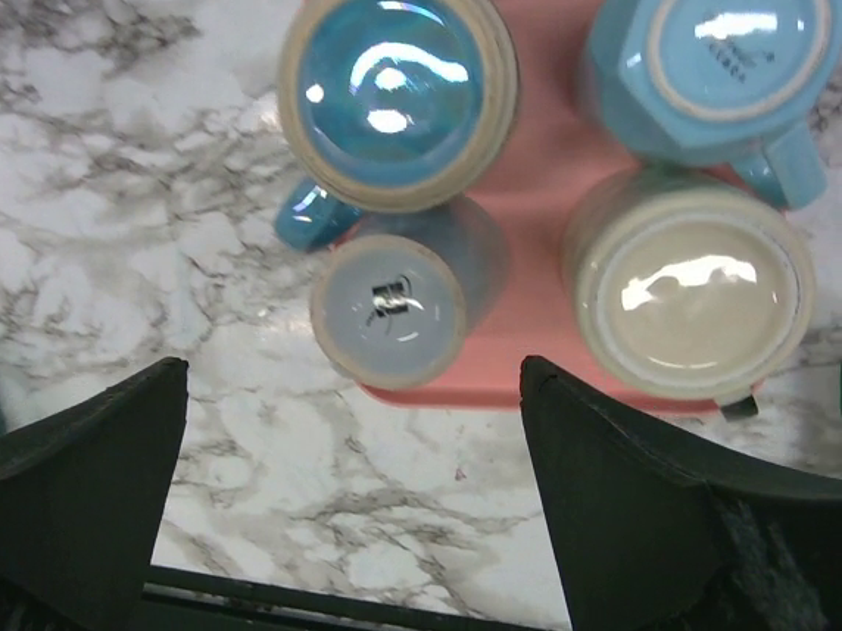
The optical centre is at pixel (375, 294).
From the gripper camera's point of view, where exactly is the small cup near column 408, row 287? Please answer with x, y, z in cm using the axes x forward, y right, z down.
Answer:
(23.5, 1.4, -0.3)
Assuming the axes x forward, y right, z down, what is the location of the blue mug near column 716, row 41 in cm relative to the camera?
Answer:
(16.8, 10.0, -7.4)
